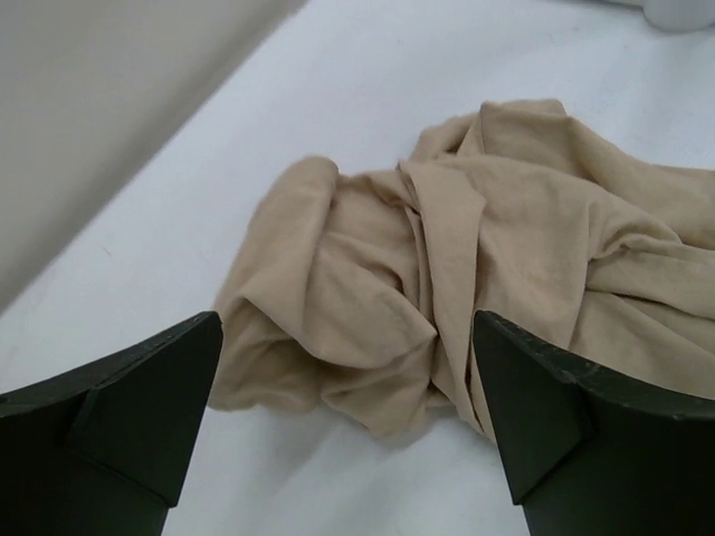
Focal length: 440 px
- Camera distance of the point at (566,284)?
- Depth: 0.208 meters.
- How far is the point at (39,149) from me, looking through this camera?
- It's roughly 0.459 meters from the lens.
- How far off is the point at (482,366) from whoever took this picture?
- Around 0.136 meters.
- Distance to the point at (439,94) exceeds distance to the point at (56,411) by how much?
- About 0.302 meters.
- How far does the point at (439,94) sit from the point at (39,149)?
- 0.418 meters or so.
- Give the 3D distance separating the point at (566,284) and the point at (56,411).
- Roughly 0.203 meters in a straight line.
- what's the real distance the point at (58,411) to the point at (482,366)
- It's about 0.109 meters.
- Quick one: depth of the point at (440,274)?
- Maybe 0.220 meters.
